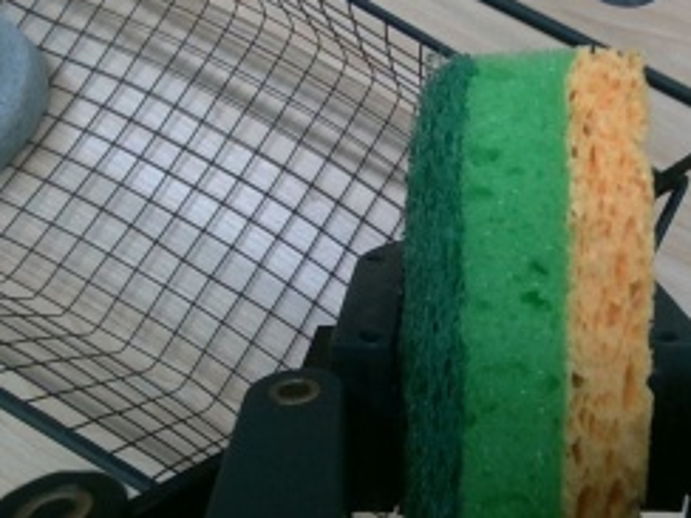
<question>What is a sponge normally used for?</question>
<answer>It is used for wiping and scrubbing surfaces or dishes clean.</answer>
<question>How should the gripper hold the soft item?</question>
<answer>Firmly, without squeezing too hard</answer>
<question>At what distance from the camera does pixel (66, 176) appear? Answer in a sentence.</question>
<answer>It's about 26.4 cm away.</answer>
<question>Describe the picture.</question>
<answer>A dark gripper holds a layered green and orange sponge near a black wire mesh basket on a pale wood-look surface, with part of a blue-grey object at the left edge.</answer>
